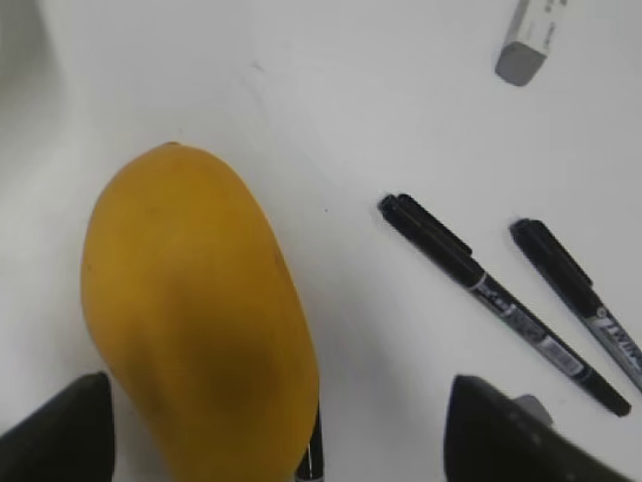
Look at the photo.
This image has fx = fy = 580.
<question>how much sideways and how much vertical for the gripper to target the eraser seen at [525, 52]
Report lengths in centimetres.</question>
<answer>10.1 cm right, 6.7 cm up</answer>
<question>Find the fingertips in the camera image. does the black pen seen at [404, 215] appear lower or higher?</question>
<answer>higher</answer>
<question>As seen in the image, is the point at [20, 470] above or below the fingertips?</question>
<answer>below</answer>
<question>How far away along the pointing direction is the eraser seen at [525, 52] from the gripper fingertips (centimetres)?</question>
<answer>14.7 cm</answer>
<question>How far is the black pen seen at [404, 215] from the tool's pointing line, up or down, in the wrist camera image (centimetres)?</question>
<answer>0.9 cm up</answer>
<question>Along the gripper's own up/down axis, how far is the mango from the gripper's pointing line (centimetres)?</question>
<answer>0.4 cm up</answer>
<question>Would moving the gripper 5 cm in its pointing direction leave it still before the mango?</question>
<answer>nope</answer>
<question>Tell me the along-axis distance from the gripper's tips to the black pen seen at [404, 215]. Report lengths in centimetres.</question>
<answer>11.4 cm</answer>
